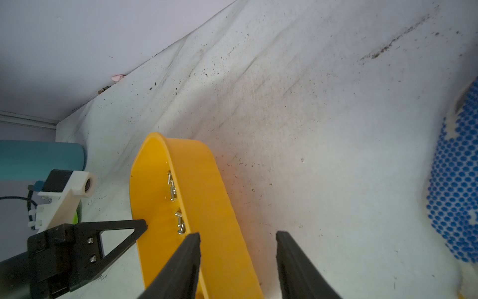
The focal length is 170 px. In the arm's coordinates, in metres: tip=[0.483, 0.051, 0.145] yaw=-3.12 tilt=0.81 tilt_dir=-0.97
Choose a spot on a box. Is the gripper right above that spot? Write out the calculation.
Box: pixel (204, 181)
Going straight down, the gripper lands at: (288, 210)
Error right in the picture ~ -0.067 m
Error up in the picture ~ 0.031 m
Picture right, in the arm's axes = (cos(yaw), sin(yaw)) = (cos(-3.12), sin(-3.12)) = (-1.000, -0.022)
Picture up, in the arm's axes = (-sin(yaw), cos(yaw)) = (0.022, -1.000)
Move = error right * picture right + error up * picture up = -0.067 * (-1.000, -0.022) + 0.031 * (0.022, -1.000) = (0.068, -0.030) m
New position = tip + move = (0.483, 0.051) + (0.068, -0.030) = (0.551, 0.021) m
Length of the move = sqrt(0.068**2 + (-0.030)**2) = 0.074 m
Lined up (within 0.02 m)? 0.074 >= 0.02, so no
